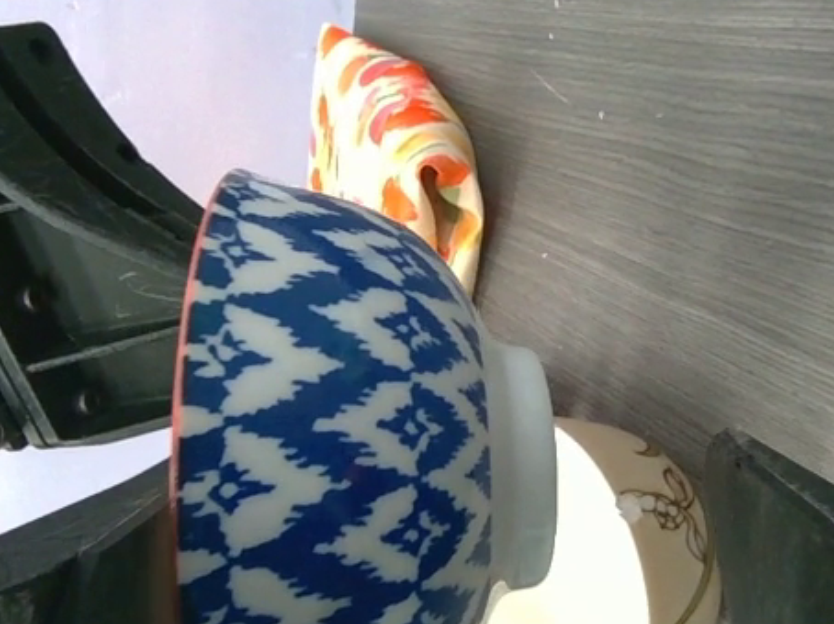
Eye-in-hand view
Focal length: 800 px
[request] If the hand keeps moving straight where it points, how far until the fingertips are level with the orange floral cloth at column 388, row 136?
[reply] About 10.6 in.
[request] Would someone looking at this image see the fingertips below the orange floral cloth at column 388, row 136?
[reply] Yes.
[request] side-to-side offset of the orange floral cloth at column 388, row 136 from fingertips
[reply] Left 2.2 in.
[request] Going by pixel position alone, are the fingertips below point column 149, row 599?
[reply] No.
